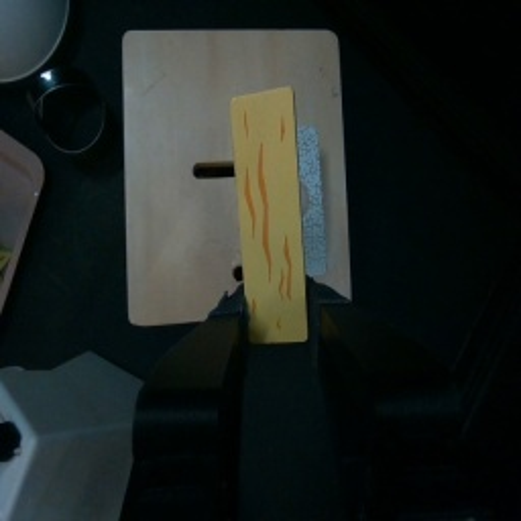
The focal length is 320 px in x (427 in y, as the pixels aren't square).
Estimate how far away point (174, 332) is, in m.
0.304
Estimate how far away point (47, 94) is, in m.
0.286
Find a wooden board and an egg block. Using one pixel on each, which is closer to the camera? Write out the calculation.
Wooden board: pixel (180, 123), depth ≈ 21.0 cm
Egg block: pixel (271, 204), depth ≈ 11.8 cm
Comparison: 11.8 < 21.0
Closer: egg block
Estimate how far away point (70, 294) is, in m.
0.300
